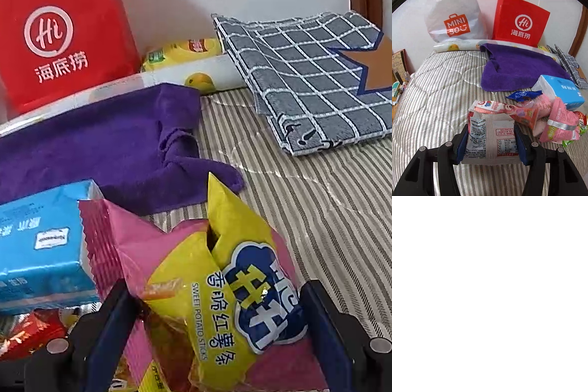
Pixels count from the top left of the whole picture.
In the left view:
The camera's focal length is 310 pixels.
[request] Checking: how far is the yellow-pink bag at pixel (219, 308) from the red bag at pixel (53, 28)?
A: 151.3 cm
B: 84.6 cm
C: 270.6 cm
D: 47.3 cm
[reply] D
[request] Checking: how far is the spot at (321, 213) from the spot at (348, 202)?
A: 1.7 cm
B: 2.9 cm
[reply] B
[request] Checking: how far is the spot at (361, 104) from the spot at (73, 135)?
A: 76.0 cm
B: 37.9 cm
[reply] B
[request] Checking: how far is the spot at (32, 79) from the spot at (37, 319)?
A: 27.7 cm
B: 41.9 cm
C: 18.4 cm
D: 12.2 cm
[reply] B
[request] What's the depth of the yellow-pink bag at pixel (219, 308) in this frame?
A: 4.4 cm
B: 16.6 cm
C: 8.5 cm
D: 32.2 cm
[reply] C
